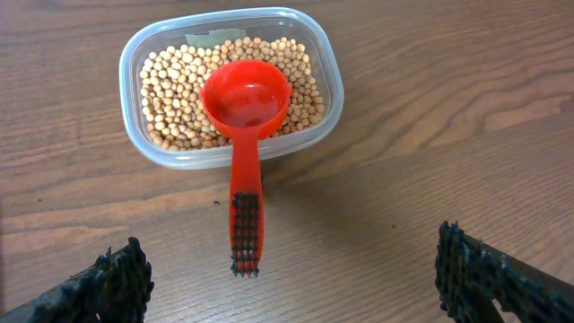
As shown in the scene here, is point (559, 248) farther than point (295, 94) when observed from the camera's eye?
Yes

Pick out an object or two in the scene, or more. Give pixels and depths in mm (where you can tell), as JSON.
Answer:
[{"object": "clear tub", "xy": [327, 73]}, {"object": "red scoop", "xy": [244, 107], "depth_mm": 237}]

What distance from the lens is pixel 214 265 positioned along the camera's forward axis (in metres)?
0.246

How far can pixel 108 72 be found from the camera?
11.08 inches

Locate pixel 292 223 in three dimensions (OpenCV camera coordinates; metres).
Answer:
(0.008, 0.057, 0.262)

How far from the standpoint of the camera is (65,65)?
0.279 m

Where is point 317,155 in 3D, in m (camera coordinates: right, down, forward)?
(0.032, -0.004, 0.282)

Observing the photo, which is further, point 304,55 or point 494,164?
point 494,164

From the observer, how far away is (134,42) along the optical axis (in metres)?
0.212

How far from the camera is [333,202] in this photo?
27.1cm

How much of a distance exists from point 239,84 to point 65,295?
194 millimetres

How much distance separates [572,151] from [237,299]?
38.3 centimetres

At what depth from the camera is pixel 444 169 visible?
293mm

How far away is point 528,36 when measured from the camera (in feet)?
1.164

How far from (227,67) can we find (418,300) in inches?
10.06

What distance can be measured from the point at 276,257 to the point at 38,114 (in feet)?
0.829

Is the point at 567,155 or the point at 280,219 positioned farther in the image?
the point at 567,155

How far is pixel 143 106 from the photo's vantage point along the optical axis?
8.26 inches
